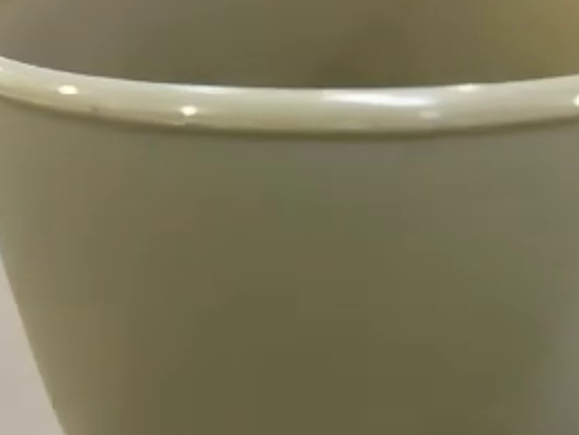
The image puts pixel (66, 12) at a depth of 9.7 centimeters.
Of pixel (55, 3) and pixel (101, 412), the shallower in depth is pixel (101, 412).
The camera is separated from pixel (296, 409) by 6.2 centimeters.
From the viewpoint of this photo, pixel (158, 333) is 6.0 centimeters away.
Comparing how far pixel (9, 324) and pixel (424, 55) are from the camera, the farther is pixel (9, 324).
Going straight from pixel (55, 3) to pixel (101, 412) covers 5.3 centimeters.
